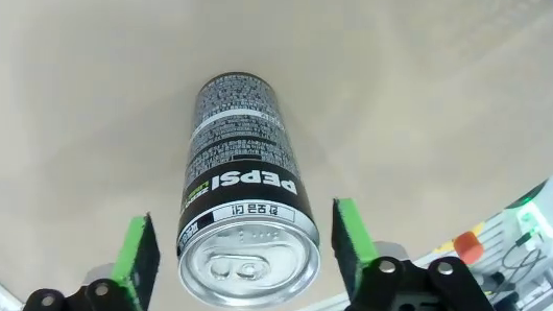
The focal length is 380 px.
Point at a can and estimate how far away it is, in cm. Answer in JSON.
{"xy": [248, 235], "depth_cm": 12.0}
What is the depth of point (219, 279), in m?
0.129
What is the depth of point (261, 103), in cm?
19.9
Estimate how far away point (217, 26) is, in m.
0.227
